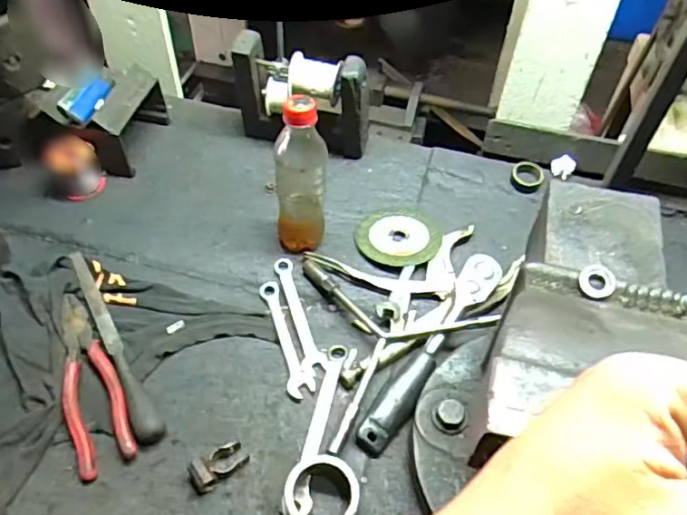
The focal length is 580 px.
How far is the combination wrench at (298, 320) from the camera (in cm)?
62.3
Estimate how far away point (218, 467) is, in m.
0.507
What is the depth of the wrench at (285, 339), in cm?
60.7
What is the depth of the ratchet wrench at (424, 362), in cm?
58.5
